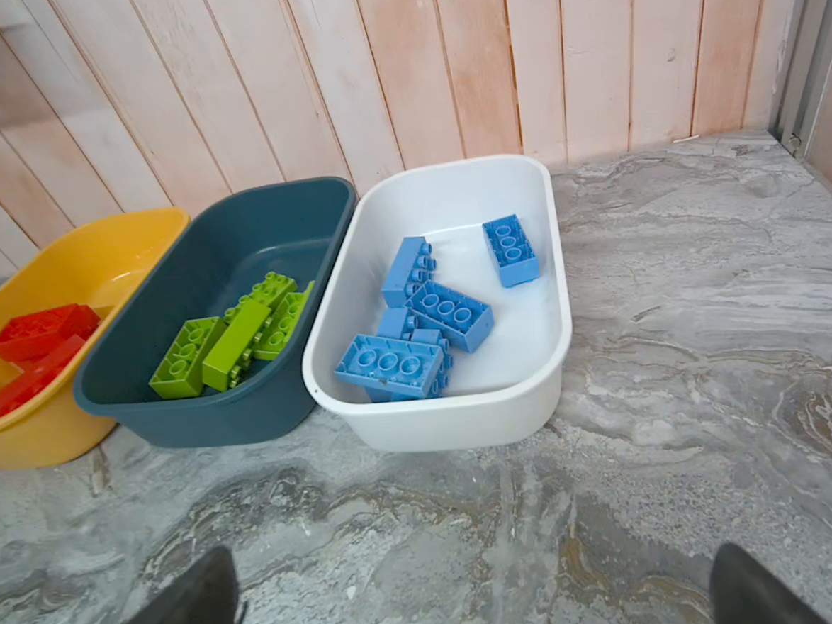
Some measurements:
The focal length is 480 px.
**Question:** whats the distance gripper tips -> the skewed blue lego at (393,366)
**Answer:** 21.9 cm.

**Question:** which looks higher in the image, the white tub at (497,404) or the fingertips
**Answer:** The white tub at (497,404).

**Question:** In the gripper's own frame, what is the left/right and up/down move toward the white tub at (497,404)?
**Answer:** 0.9 cm right, then 7.0 cm down.

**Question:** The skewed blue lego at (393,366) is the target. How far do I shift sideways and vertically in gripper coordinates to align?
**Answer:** 5.6 cm left, then 8.4 cm down.

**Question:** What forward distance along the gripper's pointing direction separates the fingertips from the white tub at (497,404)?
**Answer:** 14.1 cm.

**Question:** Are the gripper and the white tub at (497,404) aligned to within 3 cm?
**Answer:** No.

